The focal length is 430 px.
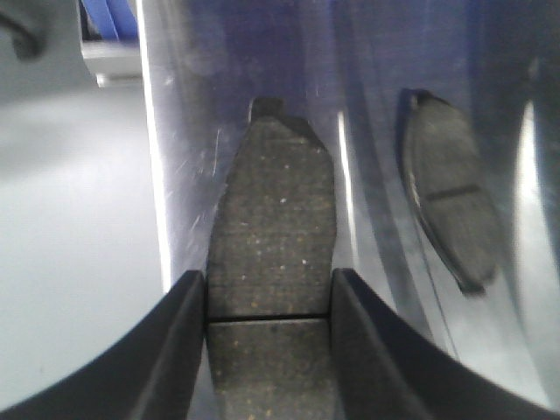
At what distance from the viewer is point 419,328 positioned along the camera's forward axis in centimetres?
23.4

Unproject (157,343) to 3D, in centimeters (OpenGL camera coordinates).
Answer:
(-2.1, -2.8, -8.0)

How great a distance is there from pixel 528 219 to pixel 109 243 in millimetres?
931

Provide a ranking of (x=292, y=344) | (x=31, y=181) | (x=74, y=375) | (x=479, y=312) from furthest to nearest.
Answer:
1. (x=31, y=181)
2. (x=479, y=312)
3. (x=292, y=344)
4. (x=74, y=375)

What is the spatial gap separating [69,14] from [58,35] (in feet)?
0.21

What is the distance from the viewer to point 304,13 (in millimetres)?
261

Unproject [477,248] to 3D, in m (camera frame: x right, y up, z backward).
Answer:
(0.107, -0.030, -0.224)

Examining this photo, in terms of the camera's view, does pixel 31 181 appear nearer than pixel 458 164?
No

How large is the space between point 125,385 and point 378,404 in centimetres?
4.1

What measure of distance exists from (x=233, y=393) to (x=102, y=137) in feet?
3.42

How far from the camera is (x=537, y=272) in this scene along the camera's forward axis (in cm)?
23.2

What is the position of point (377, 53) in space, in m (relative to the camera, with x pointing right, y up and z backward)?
(0.064, 0.081, -0.257)

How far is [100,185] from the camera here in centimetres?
103.4

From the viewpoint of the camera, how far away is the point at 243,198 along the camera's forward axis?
11.6cm

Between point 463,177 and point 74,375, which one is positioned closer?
point 74,375

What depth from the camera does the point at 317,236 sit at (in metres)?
0.11

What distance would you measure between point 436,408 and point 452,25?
253 mm

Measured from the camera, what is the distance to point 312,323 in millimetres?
111

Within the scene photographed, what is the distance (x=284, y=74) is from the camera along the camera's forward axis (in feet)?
0.83

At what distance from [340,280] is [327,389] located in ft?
0.10

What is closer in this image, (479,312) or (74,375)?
(74,375)

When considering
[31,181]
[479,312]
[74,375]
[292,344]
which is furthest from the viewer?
[31,181]

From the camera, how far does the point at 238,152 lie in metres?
0.12
